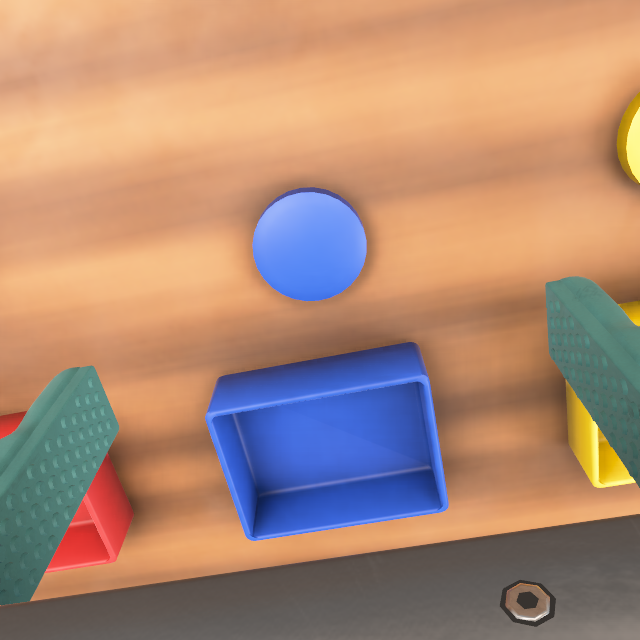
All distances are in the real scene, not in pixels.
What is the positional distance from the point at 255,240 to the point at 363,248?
42mm

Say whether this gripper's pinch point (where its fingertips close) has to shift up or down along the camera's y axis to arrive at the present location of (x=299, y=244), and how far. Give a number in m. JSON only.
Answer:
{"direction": "up", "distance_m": 0.038}

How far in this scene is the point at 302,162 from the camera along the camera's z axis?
23.0 centimetres

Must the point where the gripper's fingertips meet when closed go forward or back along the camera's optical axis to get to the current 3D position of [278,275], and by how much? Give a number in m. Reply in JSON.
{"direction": "forward", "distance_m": 0.086}

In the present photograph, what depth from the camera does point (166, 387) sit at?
0.27m

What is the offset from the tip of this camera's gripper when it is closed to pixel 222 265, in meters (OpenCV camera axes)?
(-0.039, -0.032, 0.095)

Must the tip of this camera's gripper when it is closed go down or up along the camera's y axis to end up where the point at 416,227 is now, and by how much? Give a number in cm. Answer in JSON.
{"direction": "up", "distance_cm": 4.6}

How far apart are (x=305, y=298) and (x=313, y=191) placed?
43mm

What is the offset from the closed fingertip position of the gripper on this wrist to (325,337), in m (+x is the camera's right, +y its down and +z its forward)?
(0.003, -0.002, 0.109)

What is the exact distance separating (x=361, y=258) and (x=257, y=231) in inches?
1.62

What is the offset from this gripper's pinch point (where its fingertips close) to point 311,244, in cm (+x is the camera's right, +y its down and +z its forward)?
(-0.3, -3.8, 8.1)

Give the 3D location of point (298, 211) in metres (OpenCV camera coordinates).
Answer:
(-0.008, -0.040, 0.228)

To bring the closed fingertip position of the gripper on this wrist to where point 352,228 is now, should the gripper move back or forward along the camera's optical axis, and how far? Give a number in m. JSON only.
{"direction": "forward", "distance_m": 0.079}

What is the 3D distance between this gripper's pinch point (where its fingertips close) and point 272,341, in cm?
11.2

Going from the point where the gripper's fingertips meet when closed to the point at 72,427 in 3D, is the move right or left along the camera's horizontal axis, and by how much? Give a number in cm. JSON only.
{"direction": "left", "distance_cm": 5.6}

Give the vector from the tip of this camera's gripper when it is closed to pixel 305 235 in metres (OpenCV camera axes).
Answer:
(-0.005, -0.042, 0.079)

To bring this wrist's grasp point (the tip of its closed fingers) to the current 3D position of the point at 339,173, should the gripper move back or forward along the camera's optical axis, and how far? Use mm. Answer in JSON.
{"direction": "forward", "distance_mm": 79}

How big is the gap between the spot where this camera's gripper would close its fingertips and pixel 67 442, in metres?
0.06

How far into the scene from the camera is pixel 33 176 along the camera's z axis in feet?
0.77

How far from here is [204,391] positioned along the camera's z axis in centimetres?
27.3
